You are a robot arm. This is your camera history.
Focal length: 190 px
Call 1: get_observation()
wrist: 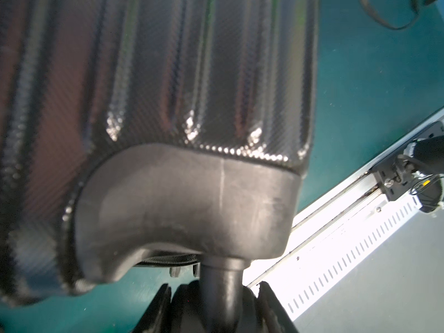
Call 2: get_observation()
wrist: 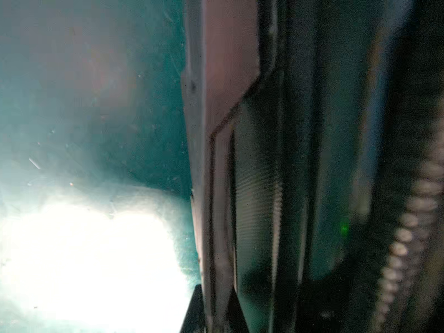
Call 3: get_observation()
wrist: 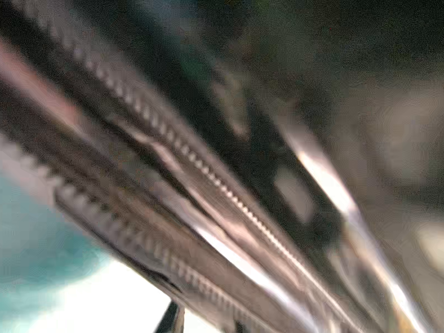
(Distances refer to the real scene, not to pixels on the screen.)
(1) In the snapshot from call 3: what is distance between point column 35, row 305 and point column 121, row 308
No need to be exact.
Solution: 5 cm
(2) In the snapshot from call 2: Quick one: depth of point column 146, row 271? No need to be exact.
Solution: 12 cm
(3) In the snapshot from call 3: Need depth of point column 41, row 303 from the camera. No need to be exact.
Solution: 10 cm
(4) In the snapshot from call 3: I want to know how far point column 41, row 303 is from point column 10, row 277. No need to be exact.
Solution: 2 cm
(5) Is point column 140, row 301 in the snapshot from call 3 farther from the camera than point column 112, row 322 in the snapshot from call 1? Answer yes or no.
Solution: no
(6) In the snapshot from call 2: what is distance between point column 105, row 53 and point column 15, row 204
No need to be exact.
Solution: 8 cm
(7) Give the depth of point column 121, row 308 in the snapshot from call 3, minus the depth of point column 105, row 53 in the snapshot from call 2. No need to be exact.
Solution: 4 cm
